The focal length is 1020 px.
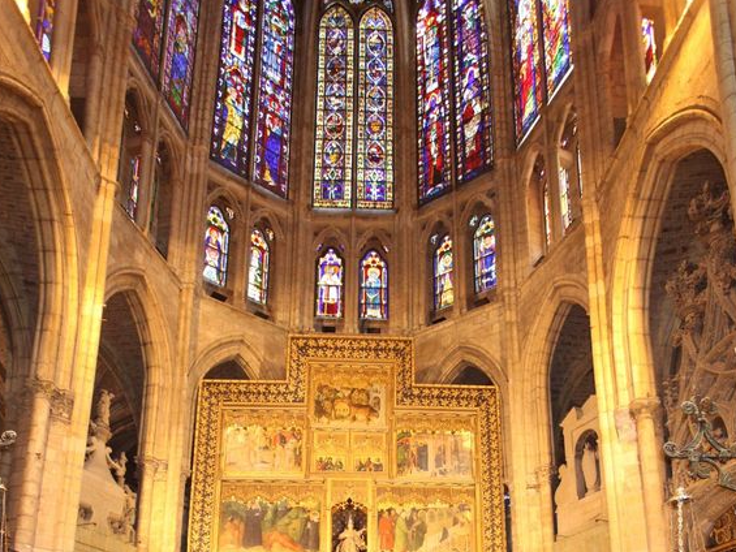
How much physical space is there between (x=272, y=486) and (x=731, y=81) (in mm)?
12893

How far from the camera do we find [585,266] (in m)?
20.1

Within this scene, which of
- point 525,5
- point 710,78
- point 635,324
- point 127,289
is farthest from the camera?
point 525,5

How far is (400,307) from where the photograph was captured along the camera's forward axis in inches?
1063

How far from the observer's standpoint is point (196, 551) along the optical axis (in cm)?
2057

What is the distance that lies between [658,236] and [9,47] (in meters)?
10.9

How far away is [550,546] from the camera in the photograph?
21.5 m

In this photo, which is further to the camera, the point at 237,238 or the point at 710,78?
the point at 237,238

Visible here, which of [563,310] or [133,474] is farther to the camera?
[133,474]

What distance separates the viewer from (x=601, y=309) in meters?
18.5

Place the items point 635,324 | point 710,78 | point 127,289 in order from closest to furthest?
1. point 710,78
2. point 635,324
3. point 127,289

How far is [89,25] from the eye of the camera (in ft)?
64.9

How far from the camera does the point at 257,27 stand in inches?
1147

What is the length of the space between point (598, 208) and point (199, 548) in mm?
10433

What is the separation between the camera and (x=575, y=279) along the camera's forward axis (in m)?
20.7

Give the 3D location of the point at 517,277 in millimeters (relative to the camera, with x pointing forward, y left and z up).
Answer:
(24190, -3568, -47)

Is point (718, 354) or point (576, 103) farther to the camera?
point (576, 103)

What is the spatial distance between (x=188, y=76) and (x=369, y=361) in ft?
28.8

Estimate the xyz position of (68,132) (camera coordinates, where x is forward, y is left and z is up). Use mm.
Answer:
(17218, 5054, 2428)

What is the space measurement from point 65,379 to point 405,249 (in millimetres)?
12536

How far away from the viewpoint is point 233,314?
82.5 feet

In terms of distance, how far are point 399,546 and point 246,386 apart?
185 inches

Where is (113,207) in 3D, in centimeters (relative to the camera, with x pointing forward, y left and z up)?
(1946, 485, 130)
